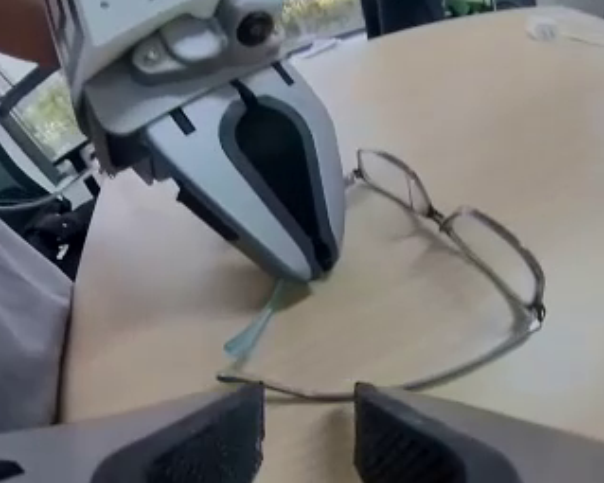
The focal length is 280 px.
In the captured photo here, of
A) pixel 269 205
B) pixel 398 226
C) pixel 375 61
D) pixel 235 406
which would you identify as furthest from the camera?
pixel 375 61

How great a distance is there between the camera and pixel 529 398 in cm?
9.2

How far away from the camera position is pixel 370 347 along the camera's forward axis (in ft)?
0.43

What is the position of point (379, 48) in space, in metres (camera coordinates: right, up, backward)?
(0.118, 0.300, -0.388)

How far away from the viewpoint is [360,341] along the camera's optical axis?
13.4cm

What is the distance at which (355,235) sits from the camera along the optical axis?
0.18 meters

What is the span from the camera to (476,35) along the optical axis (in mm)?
348

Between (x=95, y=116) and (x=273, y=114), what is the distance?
0.09 meters

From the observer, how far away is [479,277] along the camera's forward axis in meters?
0.13

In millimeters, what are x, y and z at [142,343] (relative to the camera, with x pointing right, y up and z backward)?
(-106, -67, -172)

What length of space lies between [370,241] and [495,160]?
119mm

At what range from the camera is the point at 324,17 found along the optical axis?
1.74 metres

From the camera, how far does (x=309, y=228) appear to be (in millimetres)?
156

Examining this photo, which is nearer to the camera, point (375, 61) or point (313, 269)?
point (313, 269)

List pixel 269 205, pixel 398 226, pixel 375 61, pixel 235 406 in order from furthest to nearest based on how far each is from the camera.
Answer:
1. pixel 375 61
2. pixel 398 226
3. pixel 269 205
4. pixel 235 406

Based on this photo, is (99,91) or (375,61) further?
(375,61)

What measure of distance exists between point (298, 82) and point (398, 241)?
10.8cm

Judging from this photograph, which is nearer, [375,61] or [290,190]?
[290,190]

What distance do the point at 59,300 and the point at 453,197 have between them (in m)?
0.31

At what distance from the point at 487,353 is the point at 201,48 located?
188 mm

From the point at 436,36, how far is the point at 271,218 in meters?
0.45

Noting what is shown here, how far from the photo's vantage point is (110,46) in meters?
0.09

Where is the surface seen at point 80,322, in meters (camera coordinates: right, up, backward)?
(-0.187, -0.068, -0.204)
